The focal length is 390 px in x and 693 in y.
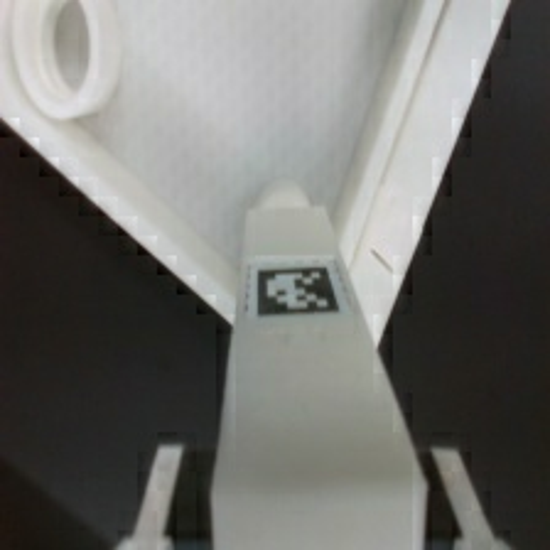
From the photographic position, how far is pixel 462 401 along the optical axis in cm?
21.1

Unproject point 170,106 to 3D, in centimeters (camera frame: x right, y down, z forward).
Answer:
(-5.1, -4.3, 18.3)

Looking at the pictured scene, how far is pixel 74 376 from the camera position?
0.201 m

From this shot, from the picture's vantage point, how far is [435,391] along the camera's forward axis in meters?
0.210

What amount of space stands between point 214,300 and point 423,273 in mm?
107

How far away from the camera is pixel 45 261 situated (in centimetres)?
19.2

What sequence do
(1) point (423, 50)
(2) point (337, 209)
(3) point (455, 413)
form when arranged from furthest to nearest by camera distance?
(3) point (455, 413) → (2) point (337, 209) → (1) point (423, 50)

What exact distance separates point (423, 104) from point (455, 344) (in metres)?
0.084

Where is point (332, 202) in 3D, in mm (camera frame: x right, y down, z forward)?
(27, -19, 192)

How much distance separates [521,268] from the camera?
0.662 ft

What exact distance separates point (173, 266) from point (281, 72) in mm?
71

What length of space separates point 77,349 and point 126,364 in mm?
25

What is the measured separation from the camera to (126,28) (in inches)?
6.97

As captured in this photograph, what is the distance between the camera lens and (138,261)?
0.194m

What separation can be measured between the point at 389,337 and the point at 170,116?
12.7 cm

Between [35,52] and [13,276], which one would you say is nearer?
[35,52]

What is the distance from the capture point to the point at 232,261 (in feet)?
0.639

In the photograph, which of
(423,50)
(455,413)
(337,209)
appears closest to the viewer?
(423,50)

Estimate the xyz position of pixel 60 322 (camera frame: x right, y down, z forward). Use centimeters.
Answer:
(-11.1, 1.5, 19.7)

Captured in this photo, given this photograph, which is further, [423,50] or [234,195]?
[234,195]

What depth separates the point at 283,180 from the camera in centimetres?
18.8

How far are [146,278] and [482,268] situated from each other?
6.77 inches

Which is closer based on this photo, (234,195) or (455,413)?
(234,195)
